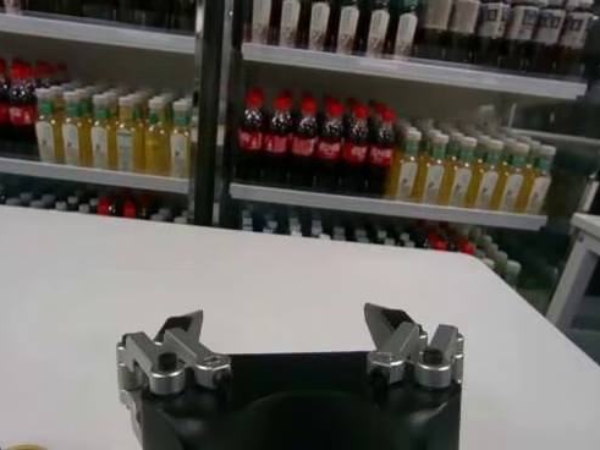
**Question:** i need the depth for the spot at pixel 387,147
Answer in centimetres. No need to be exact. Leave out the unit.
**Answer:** 110

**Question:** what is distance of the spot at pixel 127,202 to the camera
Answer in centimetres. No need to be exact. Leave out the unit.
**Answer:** 118

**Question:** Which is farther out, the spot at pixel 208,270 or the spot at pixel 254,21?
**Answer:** spot at pixel 254,21

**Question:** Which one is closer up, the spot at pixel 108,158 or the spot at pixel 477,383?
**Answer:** spot at pixel 477,383

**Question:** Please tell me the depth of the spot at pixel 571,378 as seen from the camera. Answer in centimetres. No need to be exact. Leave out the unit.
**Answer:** 40

